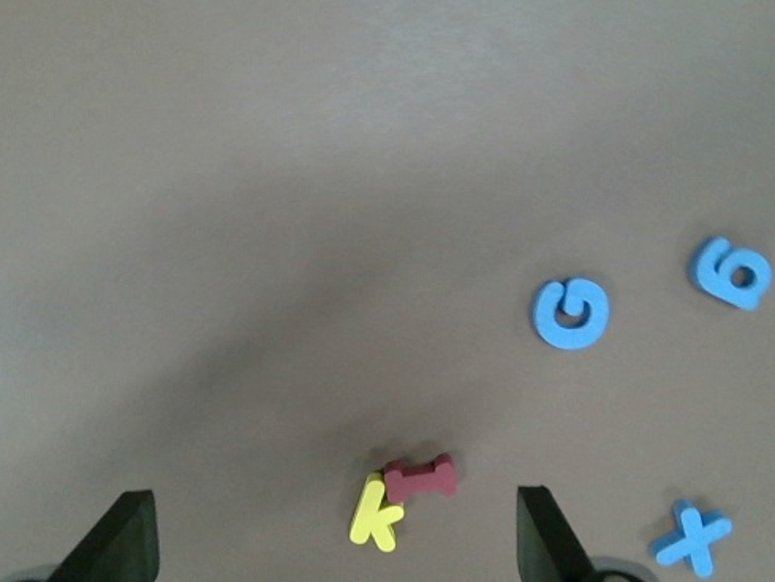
Edge to edge, the blue digit located at (576, 296) spans 3 cm.
The distance between the lens and the blue digit located at (576, 296) is 26 cm.
